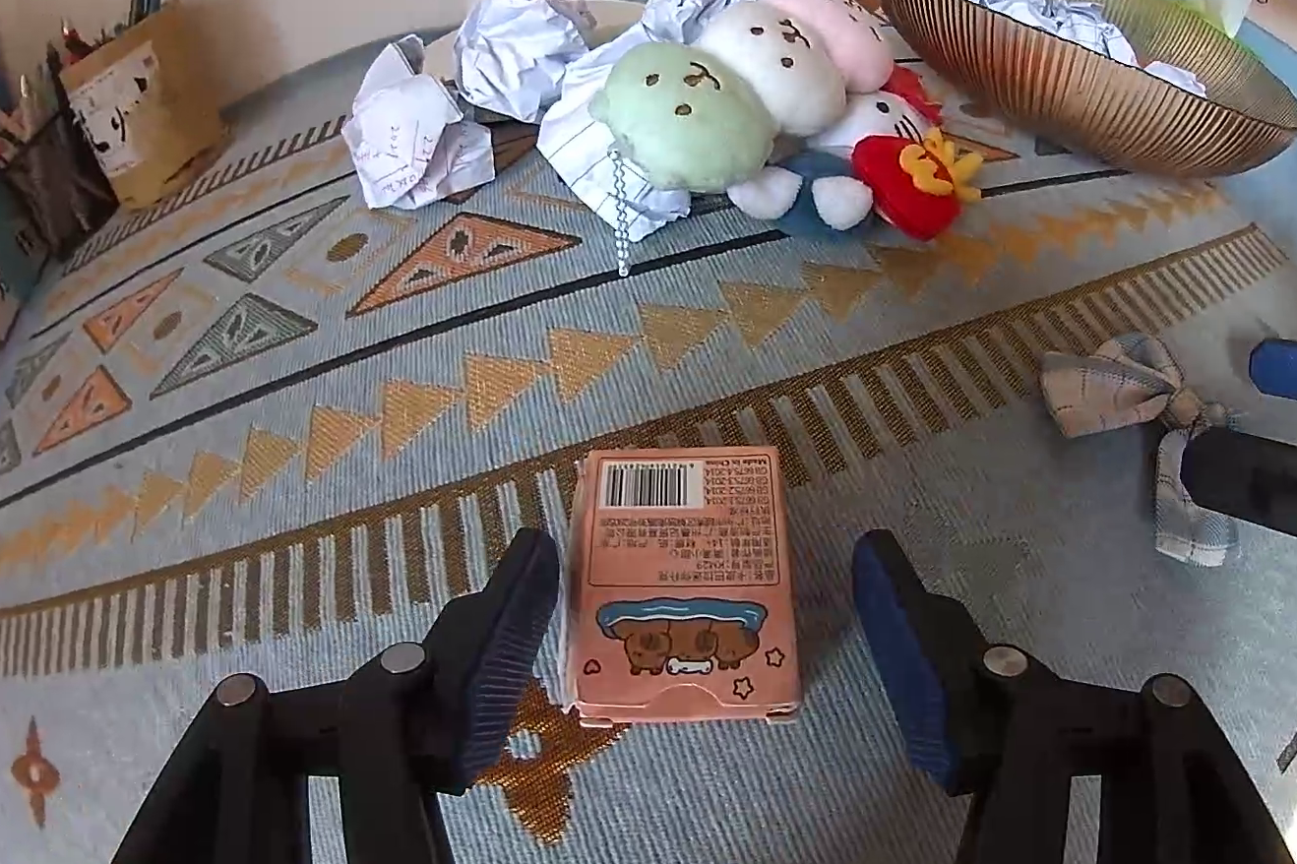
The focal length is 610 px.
If one sentence says the bow is not left of centre and another says the bow is not right of centre, which sentence is wrong, the second or the first? Return JSON.
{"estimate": "the second"}
If this photo were printed and then turned round through a full circle, which side would the bow be on, left or right? Return JSON.
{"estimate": "right"}
